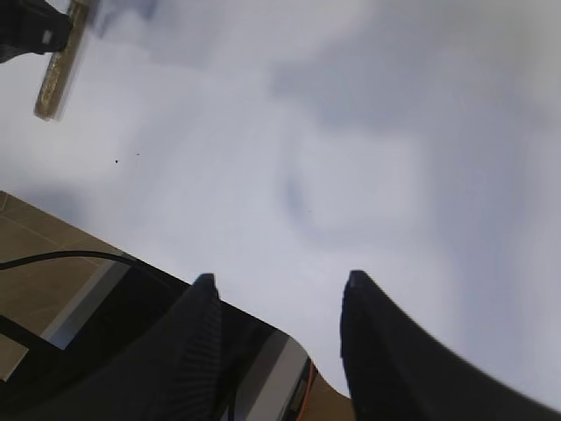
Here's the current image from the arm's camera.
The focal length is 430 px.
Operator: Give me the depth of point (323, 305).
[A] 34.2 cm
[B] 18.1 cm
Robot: [A] 34.2 cm
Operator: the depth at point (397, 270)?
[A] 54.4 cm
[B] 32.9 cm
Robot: [B] 32.9 cm
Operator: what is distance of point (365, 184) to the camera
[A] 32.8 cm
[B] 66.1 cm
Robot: [A] 32.8 cm
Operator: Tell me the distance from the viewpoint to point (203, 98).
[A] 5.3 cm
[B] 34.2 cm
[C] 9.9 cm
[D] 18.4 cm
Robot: [B] 34.2 cm
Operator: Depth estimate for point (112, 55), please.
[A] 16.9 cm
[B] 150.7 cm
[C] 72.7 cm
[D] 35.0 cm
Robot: [D] 35.0 cm
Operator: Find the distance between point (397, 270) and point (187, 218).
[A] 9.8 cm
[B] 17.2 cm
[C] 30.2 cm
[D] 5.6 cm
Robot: [B] 17.2 cm
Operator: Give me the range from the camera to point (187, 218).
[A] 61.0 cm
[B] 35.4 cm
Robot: [B] 35.4 cm
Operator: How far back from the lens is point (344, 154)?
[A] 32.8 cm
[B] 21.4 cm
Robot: [A] 32.8 cm
